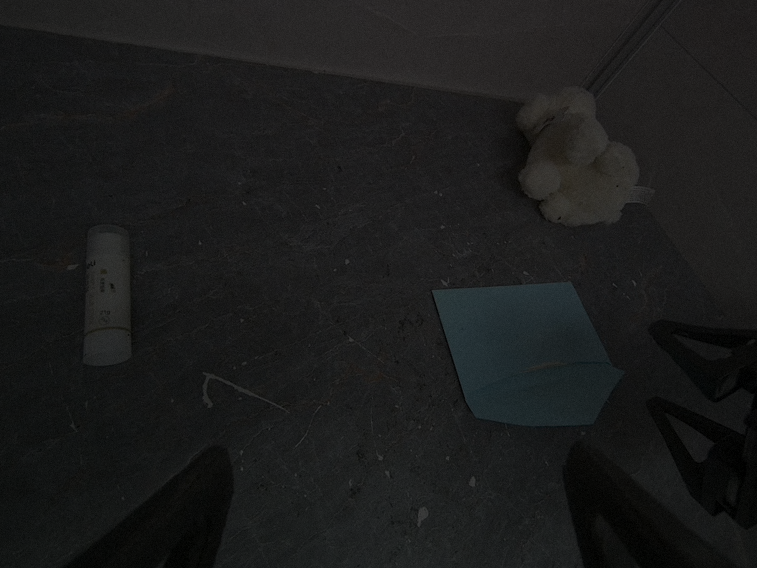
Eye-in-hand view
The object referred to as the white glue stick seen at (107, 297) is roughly 9.9cm long.
